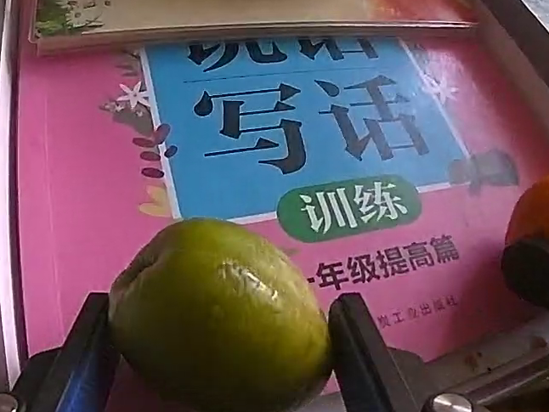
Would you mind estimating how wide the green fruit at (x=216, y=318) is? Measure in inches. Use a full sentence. Edge to edge, the green fruit at (x=216, y=318) spans 1.8 in.
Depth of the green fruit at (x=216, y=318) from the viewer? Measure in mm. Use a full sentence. The estimated depth of the green fruit at (x=216, y=318) from the camera is 93 mm.
